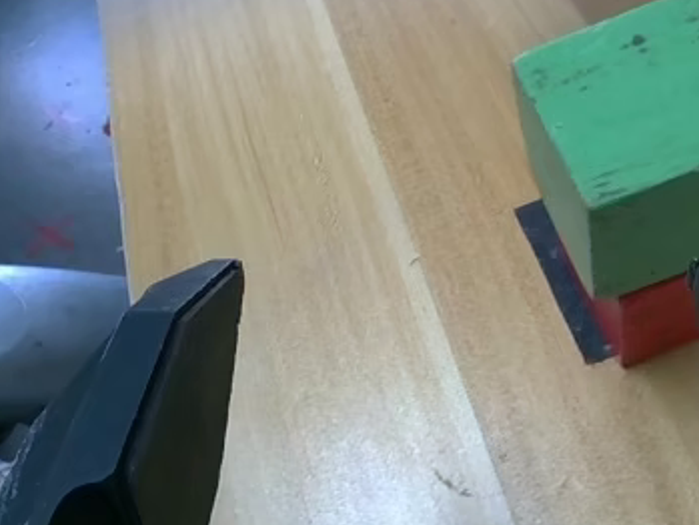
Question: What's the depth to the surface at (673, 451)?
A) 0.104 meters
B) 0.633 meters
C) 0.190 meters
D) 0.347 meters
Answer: C

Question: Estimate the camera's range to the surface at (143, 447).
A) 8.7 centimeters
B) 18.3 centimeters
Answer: A

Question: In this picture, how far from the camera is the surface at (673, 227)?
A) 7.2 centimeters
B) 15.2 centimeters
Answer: B

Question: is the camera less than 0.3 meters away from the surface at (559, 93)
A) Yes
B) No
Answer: A

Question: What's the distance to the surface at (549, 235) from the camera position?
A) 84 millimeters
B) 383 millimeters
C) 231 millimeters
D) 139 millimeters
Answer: C

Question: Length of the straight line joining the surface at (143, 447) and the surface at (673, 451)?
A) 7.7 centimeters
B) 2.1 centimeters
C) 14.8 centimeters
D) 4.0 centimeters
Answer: C

